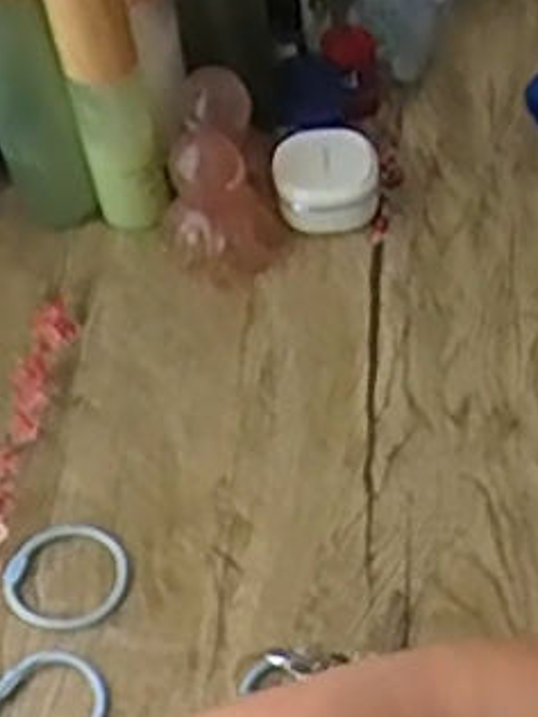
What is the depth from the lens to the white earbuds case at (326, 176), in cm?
64.4
